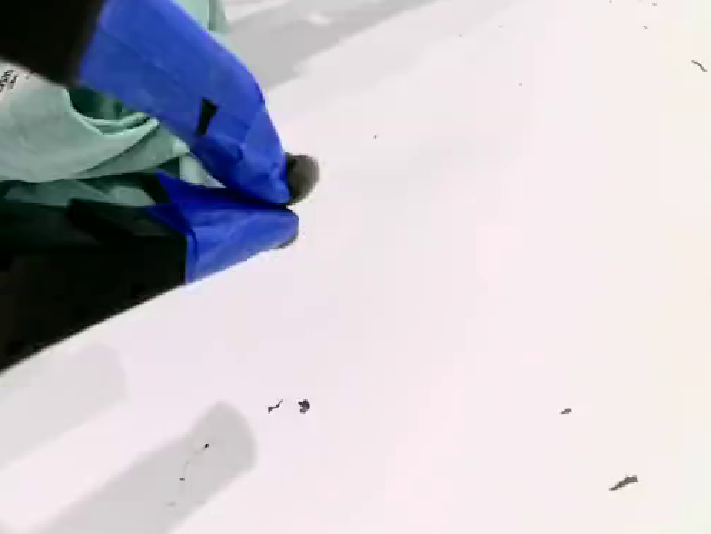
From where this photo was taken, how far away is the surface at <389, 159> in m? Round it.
around 0.22 meters

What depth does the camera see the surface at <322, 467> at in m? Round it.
around 0.14 meters

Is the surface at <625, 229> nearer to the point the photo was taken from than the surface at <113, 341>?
no

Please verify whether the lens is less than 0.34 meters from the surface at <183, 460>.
yes

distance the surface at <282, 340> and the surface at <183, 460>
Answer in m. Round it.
around 0.04 meters

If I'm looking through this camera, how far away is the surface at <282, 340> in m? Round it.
around 0.16 meters

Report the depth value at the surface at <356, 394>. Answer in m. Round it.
around 0.15 meters

